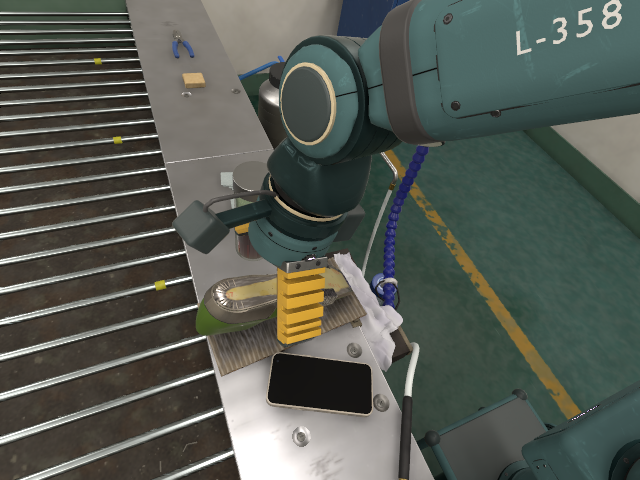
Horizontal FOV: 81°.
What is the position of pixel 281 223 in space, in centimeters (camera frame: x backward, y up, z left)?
(-26.6, 1.2, 2.8)

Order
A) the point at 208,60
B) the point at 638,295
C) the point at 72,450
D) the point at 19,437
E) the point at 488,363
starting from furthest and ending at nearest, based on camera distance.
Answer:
the point at 638,295 > the point at 488,363 > the point at 208,60 > the point at 72,450 > the point at 19,437

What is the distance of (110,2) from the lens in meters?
1.17

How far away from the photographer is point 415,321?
1.55 m

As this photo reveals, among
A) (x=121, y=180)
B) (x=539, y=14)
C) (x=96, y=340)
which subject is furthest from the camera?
(x=121, y=180)

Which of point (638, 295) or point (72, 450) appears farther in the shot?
point (638, 295)

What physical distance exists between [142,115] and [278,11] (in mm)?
1360

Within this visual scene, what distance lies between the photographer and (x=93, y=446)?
22.51 inches

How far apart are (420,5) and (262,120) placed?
1062 millimetres

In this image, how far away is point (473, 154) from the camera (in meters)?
2.36

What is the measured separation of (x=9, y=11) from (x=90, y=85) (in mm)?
454

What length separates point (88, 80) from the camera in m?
1.13

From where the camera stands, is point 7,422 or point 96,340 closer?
point 7,422

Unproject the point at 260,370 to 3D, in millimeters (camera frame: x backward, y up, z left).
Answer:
(-563, -197, 90)

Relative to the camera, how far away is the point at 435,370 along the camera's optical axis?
4.711ft

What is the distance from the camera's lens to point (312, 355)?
59.0 cm

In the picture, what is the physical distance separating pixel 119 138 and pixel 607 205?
8.454ft

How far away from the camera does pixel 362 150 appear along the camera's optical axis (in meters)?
0.22

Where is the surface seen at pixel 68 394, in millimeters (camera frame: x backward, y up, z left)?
(-609, -253, 411)

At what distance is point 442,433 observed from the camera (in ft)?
2.70

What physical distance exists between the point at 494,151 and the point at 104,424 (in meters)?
2.51

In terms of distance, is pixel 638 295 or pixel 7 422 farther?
pixel 638 295

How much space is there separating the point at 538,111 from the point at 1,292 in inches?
29.51
